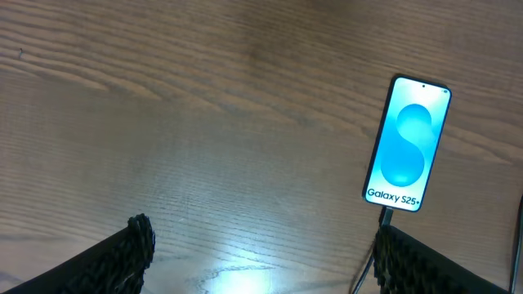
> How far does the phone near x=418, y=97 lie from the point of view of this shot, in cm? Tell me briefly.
It's about 32 centimetres away.
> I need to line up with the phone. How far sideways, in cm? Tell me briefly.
Estimate: 19 centimetres to the right.
